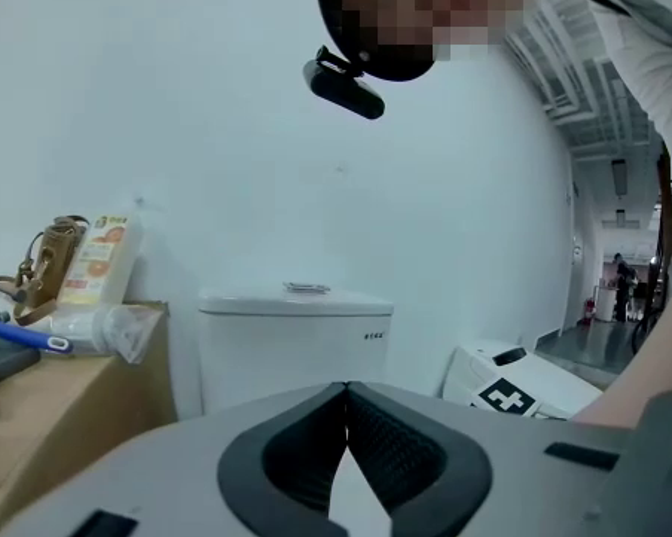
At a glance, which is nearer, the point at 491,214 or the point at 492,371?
the point at 492,371

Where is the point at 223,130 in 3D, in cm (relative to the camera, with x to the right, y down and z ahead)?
(-27.3, -33.7, 47.0)

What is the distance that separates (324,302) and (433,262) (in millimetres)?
515

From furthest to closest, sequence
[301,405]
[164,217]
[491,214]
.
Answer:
[491,214]
[164,217]
[301,405]

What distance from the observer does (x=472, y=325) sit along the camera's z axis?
2.793ft

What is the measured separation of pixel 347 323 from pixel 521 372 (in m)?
0.68

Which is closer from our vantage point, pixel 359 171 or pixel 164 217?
pixel 164 217

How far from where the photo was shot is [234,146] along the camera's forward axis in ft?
1.58

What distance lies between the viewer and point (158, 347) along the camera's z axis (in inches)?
14.43

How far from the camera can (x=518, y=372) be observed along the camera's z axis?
580 mm

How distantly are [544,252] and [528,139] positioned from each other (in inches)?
30.19

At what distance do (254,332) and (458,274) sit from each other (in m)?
0.76

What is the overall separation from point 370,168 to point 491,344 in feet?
2.73

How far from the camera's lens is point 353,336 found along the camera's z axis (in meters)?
0.40

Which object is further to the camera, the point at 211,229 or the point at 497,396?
the point at 497,396

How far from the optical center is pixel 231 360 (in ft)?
1.03

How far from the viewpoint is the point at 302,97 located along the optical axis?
0.54 metres

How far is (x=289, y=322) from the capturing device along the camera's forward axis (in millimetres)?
343

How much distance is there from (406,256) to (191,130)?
2.249 ft

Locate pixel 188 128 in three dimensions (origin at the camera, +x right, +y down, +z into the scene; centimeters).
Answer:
(-35.3, -33.5, 43.7)

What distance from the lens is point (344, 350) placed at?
39.0 centimetres

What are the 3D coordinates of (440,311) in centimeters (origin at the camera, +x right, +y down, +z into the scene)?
(38.4, 15.7, 76.5)

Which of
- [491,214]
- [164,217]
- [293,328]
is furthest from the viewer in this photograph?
[491,214]
